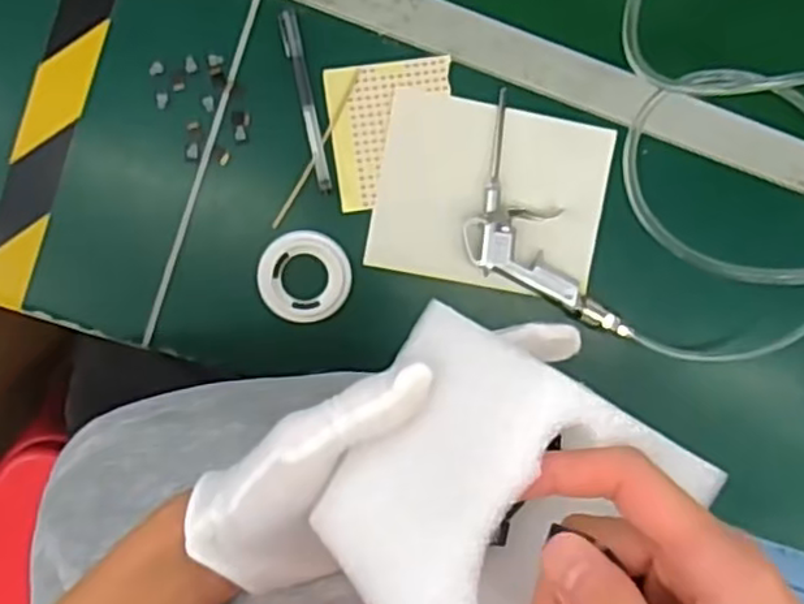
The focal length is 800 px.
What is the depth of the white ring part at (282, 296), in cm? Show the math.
Edges: (256, 277), (352, 277)
Real size across the view ≈ 7.8 cm
Size in the image = 352 - 256 = 96 px
Depth = focal length · real size / size in the image = 800 · 7.8 / 96 = 65.0 cm
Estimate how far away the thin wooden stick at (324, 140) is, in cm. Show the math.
Edges: (360, 70), (274, 229)
Real size across the view ≈ 14.6 cm
Size in the image = √((360 - 274)² + (229 - 70)²) = 181 px
Depth = focal length · real size / size in the image = 800 · 14.6 / 181 = 64.5 cm
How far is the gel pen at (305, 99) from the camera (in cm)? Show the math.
Edges: (285, 9), (323, 190)
Real size across the view ≈ 14.7 cm
Size in the image = √((323 - 285)² + (190 - 9)²) = 185 px
Depth = focal length · real size / size in the image = 800 · 14.7 / 185 = 63.6 cm
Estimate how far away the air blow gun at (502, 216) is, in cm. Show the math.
Edges: (501, 87), (633, 338)
Real size across the view ≈ 23.2 cm
Size in the image = √((633 - 501)² + (338 - 87)²) = 284 px
Depth = focal length · real size / size in the image = 800 · 23.2 / 284 = 65.4 cm
